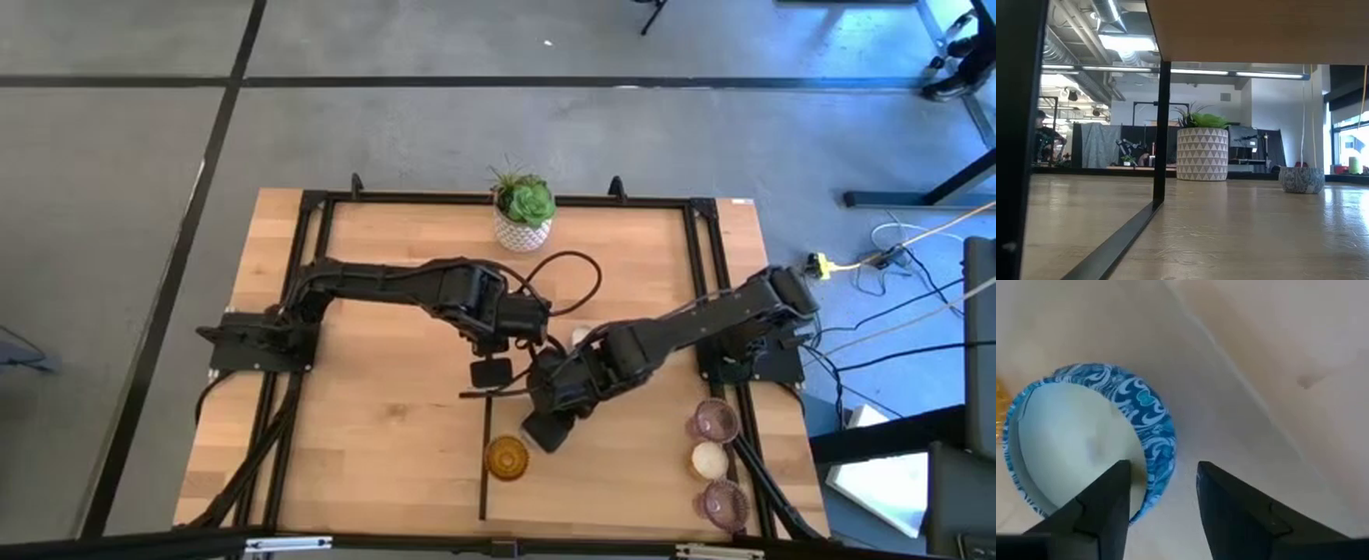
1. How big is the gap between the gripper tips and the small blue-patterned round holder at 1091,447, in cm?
~3.2 cm
